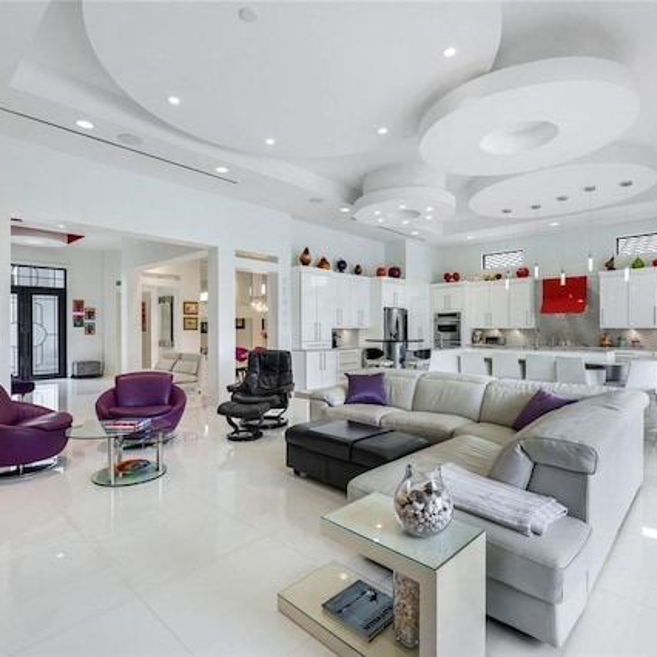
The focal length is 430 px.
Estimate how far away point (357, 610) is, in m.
1.990
